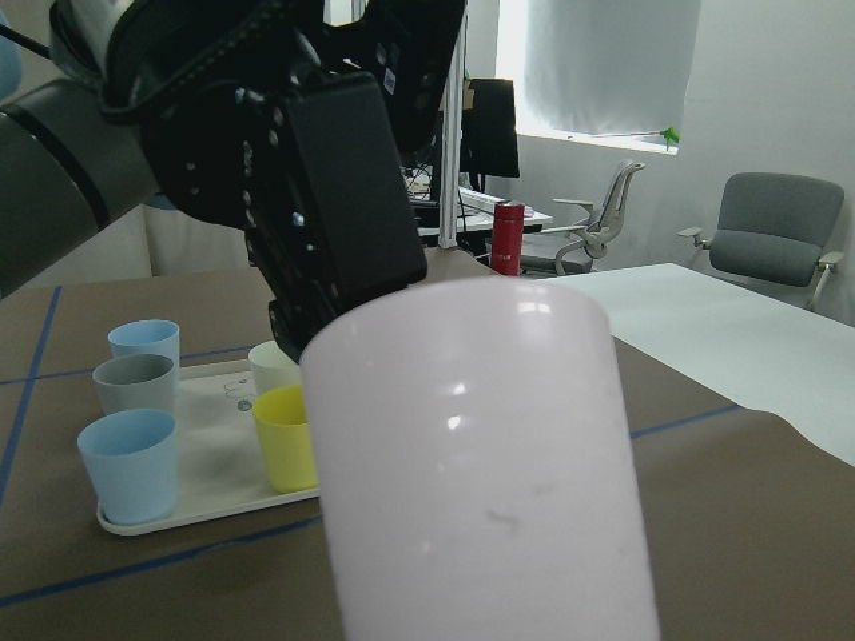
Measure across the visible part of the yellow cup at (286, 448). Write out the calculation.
True span ≈ 9.6 cm
Edges: (275, 389), (294, 490)
Span in pixels = √((294 − 275)² + (490 − 389)²) = 103 px
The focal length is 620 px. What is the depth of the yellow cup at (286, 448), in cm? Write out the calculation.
Depth = focal length × true span / span in pixels = 620 × 9.6 / 103 = 57.8 cm
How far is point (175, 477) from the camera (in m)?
0.542
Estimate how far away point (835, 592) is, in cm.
48.3
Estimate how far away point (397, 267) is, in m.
0.194
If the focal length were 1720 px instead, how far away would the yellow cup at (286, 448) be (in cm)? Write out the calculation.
Depth = focal length × true span / span in pixels = 1720 × 9.6 / 103 = 160.3 cm
